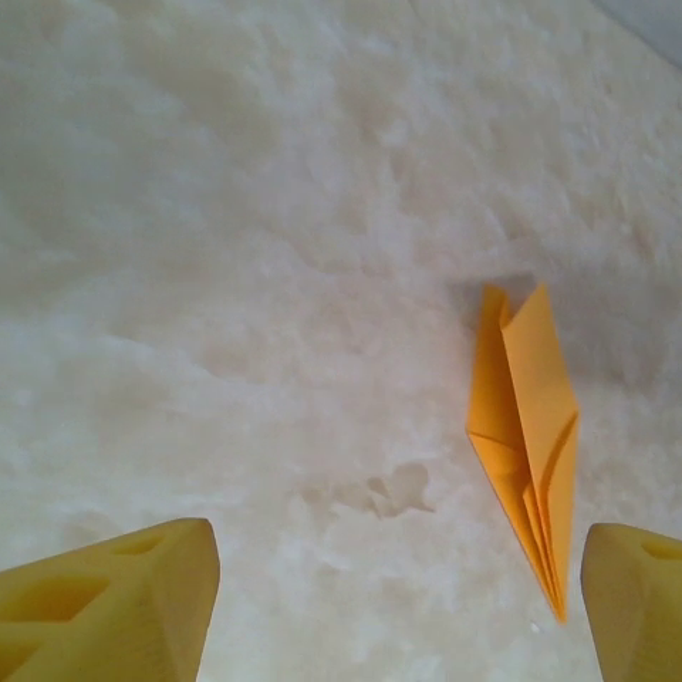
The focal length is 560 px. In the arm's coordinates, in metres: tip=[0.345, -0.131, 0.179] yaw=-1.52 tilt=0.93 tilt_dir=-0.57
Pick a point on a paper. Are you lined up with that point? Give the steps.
Paper: pixel (523, 412)
Where the gripper would land if lowered vertically: (145, 513)
Error right in the picture ≈ 0.182 m
Error up in the picture ≈ 0.052 m
Picture right, in the arm's axes = (cos(yaw), sin(yaw)) = (cos(-1.52), sin(-1.52)) = (0.051, -0.999)
Picture up, in the arm's axes = (-sin(yaw), cos(yaw)) = (0.999, 0.051)
Move = error right × picture right + error up × picture up = 0.182 × (0.051, -0.999) + 0.052 × (0.999, 0.051) = (0.061, -0.179) m
Goal = tip + move = (0.345, -0.131) + (0.061, -0.179) = (0.406, -0.310) m
Distance to move = √(0.061² + (-0.179)²) = 0.189 m
Lined up (within 0.02 m)? 0.189 ≥ 0.02, so no
